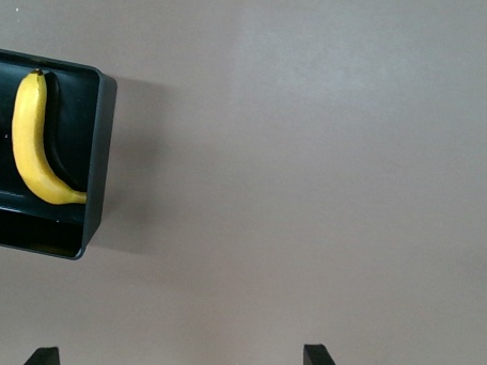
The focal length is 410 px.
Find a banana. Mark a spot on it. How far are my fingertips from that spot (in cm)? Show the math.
Where the fingertips would meet: at (182, 353), depth ≈ 16.4 cm
Banana: at (37, 174), depth ≈ 56.6 cm
Ahead = object depth − fingertip depth = 56.6 − 16.4 = 40.2 cm
Right of the fingertips ≈ -22.5 cm
Down from the fingertips ≈ -10.0 cm
Straight-line distance = √(ahead² + right² + down²) = √(40.2² + (-22.5)² + (-10.0)²) = 47.1 cm
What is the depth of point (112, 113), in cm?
56.6
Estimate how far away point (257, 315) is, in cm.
64.3
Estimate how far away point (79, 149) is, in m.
0.593
